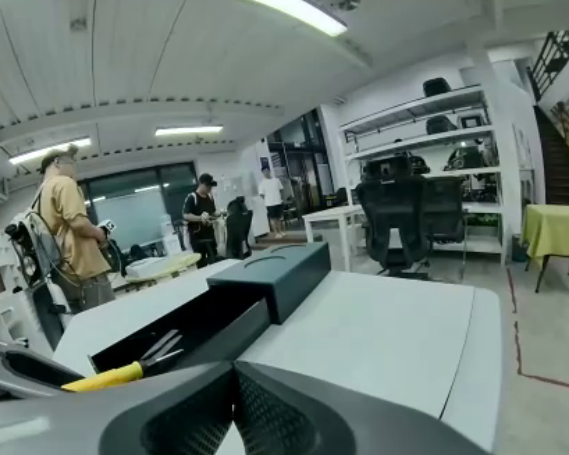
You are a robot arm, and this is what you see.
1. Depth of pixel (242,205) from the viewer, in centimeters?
255.4 centimeters
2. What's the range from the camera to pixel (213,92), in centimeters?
289.1 centimeters
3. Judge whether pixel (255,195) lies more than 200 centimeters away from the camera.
yes
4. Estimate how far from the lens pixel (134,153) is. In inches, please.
147.7 inches
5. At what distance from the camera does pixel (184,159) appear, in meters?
4.465 meters
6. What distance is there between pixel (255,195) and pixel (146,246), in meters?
2.901 meters
